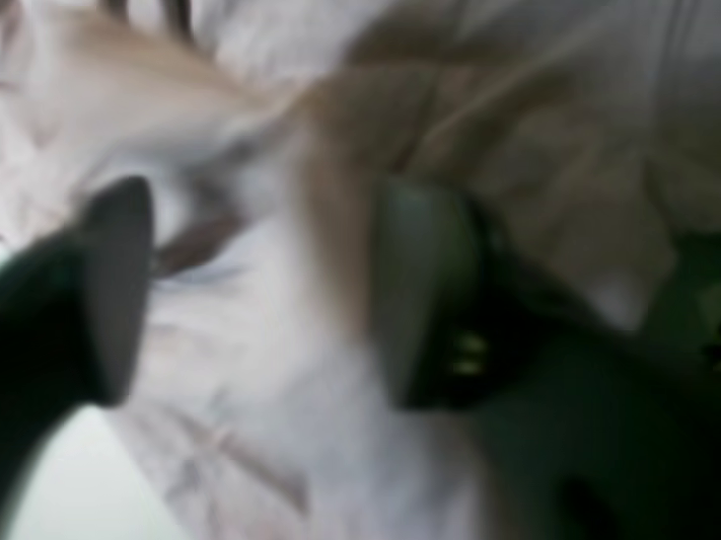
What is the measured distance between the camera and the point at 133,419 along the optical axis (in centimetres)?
22.2

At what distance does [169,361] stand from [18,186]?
10.8cm

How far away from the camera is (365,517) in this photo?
0.192 metres

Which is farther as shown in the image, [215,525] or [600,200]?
[215,525]

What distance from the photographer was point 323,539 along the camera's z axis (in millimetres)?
204

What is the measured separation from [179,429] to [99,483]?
7.1cm

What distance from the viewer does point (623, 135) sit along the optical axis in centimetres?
16.0

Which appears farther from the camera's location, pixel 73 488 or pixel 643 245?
pixel 73 488

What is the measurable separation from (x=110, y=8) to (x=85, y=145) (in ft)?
0.191

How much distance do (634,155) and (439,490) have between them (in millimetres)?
111

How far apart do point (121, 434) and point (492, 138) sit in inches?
7.45

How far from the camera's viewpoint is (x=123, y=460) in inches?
9.38

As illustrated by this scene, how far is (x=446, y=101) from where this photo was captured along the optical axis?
0.553ft

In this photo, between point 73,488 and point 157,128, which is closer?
point 157,128

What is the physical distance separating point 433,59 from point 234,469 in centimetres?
16.3

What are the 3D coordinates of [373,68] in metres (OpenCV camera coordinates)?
(0.004, -0.063, 0.173)

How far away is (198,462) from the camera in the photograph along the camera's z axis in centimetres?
21.6

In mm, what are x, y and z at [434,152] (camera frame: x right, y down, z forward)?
(21, -36, 171)

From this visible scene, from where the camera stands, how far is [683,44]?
0.154 metres

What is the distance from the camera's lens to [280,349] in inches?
7.07

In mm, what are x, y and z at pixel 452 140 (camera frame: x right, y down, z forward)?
(26, -39, 169)
